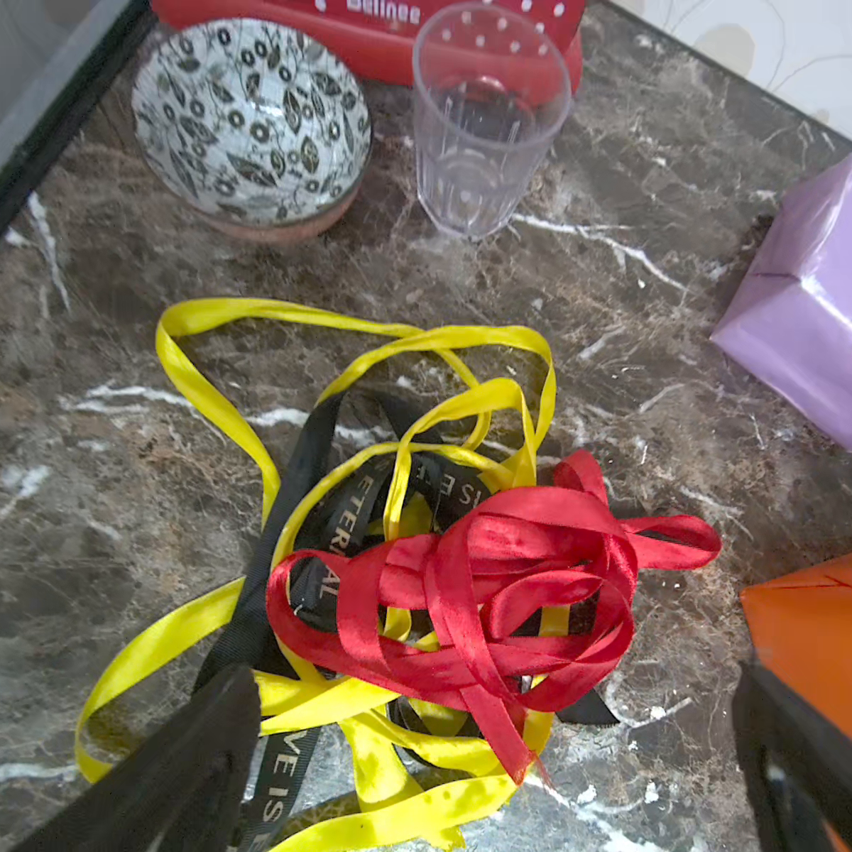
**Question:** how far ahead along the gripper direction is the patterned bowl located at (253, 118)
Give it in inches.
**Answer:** ~10.7 inches.

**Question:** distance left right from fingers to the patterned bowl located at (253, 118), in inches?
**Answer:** 5.7 inches left.

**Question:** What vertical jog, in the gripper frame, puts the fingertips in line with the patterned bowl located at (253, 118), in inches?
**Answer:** 4.5 inches up.

